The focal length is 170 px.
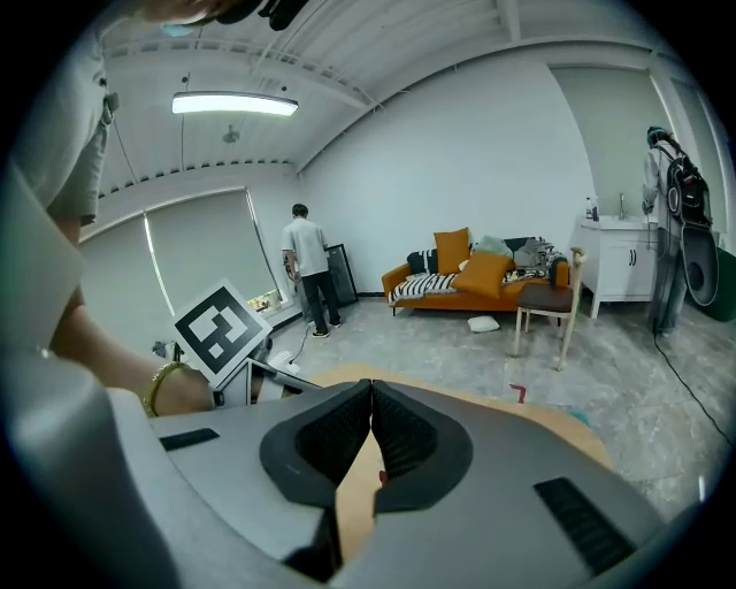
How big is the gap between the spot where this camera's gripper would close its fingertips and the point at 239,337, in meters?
0.093

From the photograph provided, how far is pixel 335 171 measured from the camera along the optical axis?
2408 mm

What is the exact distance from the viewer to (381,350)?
1526 mm

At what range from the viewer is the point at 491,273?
1.209 m

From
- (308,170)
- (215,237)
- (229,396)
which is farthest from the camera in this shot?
(308,170)

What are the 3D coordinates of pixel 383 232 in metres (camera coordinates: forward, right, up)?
(2.359, 0.169, 0.892)

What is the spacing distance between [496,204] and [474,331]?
130.1 centimetres

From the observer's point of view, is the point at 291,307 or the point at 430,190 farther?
the point at 291,307

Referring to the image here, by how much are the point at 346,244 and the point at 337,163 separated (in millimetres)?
1330

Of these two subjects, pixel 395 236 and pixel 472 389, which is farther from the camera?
pixel 395 236

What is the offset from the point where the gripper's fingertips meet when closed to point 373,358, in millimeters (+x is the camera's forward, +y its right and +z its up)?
(1339, 21, -487)

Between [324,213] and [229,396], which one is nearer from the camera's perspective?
[229,396]

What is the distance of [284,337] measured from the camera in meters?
2.356

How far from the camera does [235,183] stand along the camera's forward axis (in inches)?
82.11

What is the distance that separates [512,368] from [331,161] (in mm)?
3408

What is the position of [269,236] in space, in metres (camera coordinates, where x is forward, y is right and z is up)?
(2.630, -1.745, 1.022)

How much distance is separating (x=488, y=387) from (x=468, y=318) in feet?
2.747

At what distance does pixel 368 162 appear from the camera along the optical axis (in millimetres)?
2039

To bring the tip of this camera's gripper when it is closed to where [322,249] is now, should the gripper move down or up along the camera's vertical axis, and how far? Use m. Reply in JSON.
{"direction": "up", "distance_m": 0.607}

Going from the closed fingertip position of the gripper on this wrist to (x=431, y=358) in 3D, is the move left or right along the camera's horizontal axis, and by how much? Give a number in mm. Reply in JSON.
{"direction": "right", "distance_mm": 464}

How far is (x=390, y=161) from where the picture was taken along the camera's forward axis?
6.138 feet

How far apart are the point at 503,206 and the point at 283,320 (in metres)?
3.476

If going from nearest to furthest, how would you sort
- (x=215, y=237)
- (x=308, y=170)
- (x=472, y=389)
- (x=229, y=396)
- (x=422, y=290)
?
1. (x=229, y=396)
2. (x=472, y=389)
3. (x=422, y=290)
4. (x=215, y=237)
5. (x=308, y=170)

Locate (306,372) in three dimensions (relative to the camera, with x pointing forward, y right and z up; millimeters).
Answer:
(1487, -609, -714)

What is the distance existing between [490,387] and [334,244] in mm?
2984

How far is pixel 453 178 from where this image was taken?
61.35 inches

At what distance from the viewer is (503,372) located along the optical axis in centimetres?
88.0
